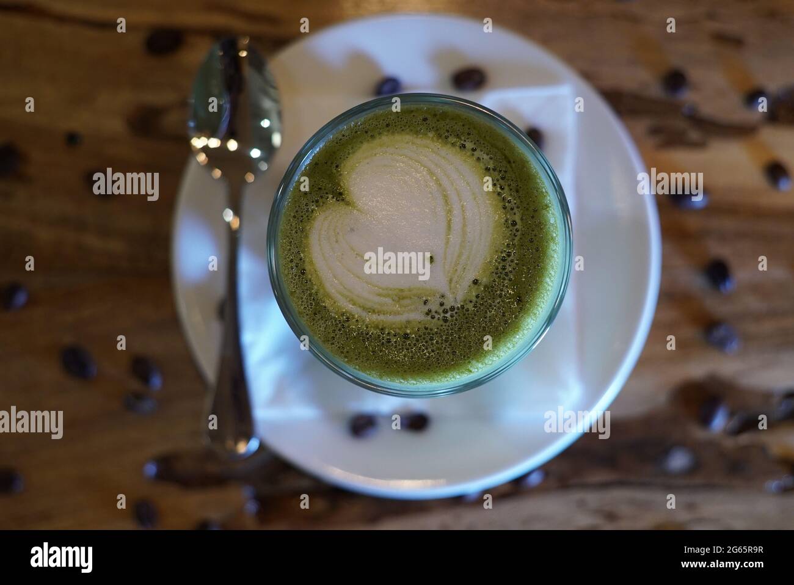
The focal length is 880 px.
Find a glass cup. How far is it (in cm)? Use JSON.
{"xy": [506, 358], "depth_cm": 24.8}
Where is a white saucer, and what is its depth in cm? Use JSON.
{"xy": [502, 403], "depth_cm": 27.1}
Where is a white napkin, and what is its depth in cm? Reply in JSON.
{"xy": [338, 397], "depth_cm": 27.2}
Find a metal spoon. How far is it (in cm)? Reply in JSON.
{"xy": [235, 160], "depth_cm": 27.8}
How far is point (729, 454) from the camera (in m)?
0.29
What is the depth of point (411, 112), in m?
0.25
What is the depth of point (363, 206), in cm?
24.7
